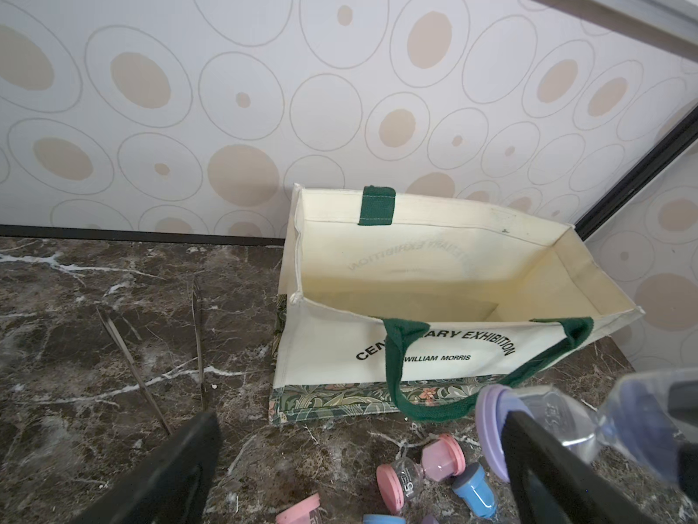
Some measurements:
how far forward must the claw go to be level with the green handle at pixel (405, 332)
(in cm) 10.1
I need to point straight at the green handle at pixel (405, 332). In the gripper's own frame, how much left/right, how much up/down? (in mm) 32 to the right, then 47 down
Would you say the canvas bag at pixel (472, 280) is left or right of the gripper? right
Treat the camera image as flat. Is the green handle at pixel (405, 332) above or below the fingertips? above
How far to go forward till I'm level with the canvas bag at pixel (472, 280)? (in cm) 28.2
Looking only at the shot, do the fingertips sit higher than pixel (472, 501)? yes
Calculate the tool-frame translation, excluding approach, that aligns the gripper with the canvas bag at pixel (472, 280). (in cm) 15.4 to the right, then 11.5 down
